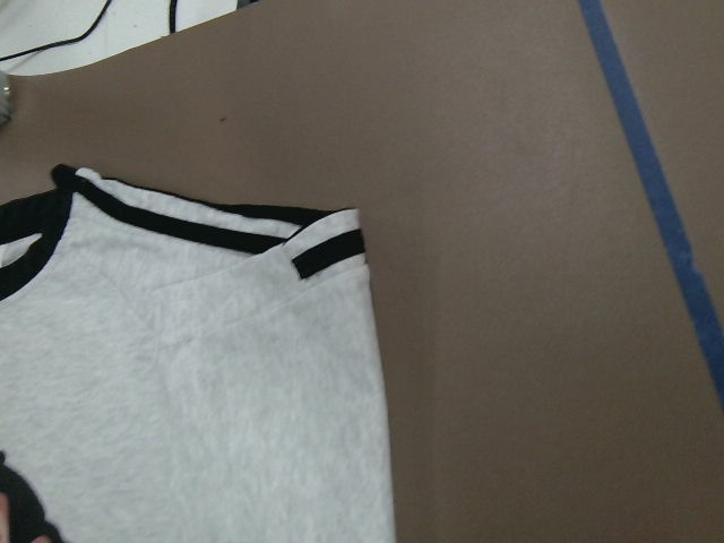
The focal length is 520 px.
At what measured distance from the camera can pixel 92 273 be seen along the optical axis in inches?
12.16

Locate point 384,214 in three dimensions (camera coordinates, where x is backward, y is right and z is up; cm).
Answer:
(-27.4, 1.1, 2.9)

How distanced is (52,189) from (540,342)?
312 millimetres

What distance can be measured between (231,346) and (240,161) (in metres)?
0.11

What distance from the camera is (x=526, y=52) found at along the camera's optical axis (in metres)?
0.28

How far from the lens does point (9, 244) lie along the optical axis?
33.6 centimetres

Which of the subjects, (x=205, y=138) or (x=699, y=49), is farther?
(x=205, y=138)

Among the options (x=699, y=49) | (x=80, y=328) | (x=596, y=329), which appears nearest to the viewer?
(x=596, y=329)

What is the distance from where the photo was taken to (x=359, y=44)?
1.012ft

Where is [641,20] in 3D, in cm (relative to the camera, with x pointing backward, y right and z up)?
(-26.4, 14.1, 12.6)

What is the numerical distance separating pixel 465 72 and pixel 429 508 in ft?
0.72

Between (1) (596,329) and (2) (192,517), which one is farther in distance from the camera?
(2) (192,517)

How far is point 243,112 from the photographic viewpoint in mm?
318

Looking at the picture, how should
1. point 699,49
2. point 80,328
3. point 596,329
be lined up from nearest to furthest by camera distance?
point 596,329
point 699,49
point 80,328

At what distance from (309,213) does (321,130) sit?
5.2cm

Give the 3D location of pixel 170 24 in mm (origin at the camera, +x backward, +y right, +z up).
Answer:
(-503, -186, 237)

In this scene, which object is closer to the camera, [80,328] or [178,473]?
[178,473]

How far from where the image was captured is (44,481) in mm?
282

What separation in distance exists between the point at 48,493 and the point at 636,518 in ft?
0.94

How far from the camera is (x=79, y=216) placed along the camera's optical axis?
31.5cm

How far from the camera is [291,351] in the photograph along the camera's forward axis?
25.9 cm

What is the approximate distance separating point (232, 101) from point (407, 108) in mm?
112

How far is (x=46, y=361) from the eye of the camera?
0.995 ft
